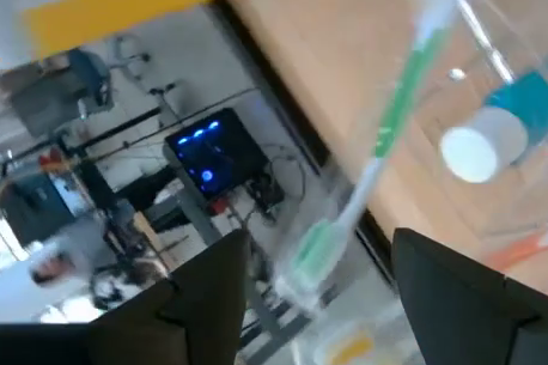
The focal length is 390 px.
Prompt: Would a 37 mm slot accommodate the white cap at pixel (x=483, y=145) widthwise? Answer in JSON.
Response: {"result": true}

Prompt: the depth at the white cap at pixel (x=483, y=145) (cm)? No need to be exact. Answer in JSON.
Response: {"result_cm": 13}

